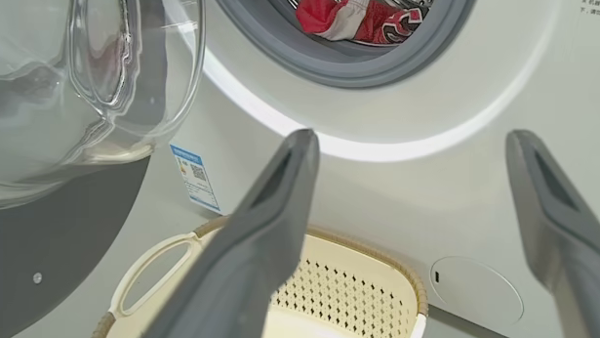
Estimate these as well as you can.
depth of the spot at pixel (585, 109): 32.5 cm
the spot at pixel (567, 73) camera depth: 31.7 cm
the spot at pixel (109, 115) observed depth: 28.9 cm
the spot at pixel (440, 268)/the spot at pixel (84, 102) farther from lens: The spot at pixel (440, 268)
